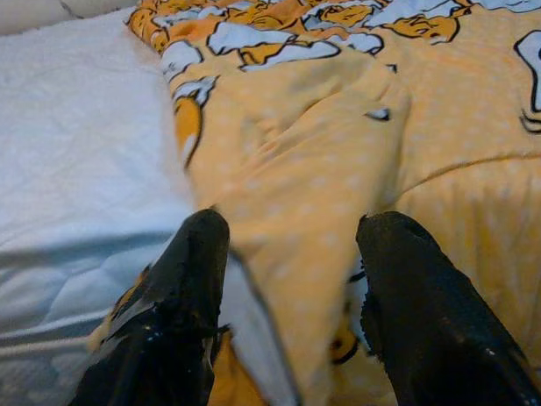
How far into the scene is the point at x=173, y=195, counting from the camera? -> Approx. 36.1 cm
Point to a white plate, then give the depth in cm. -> No white plate in view
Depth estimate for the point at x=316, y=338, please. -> Approx. 25.2 cm
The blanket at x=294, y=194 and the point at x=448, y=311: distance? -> Approx. 22.0 cm
